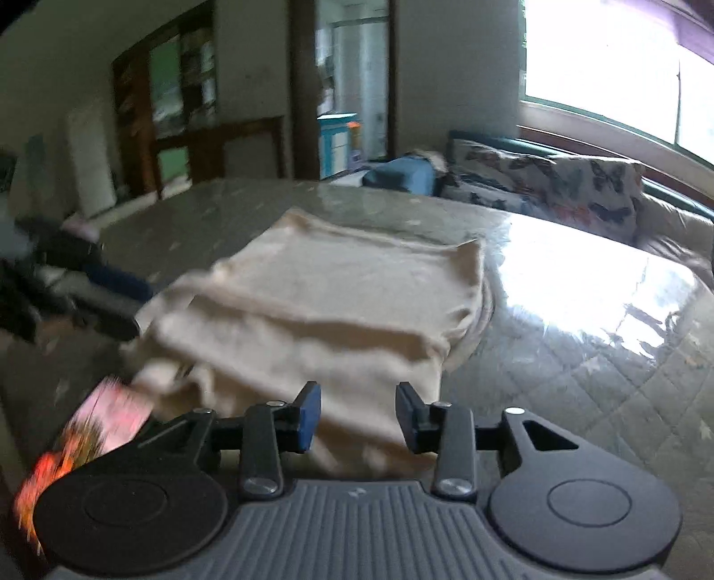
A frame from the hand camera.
<question>Could you estimate how far the spot at (583, 229) is from the camera? Reply in plain English.</question>
<answer>From the viewpoint of this photo, the spot at (583, 229) is 1404 mm away.</answer>
<question>Give me the range from the camera to the spot at (271, 265). Reply in plain English.</question>
<answer>The image puts the spot at (271, 265) at a depth of 371 mm.</answer>
<question>Seen from the camera, which is farther off, the spot at (499, 206) or the spot at (172, 350)? Reply in plain English.</question>
<answer>In this photo, of the spot at (499, 206) and the spot at (172, 350), the more distant one is the spot at (499, 206).</answer>
<question>I wonder if the spot at (379, 439) is further away from the camera than the spot at (485, 252).</question>
<answer>Nope</answer>
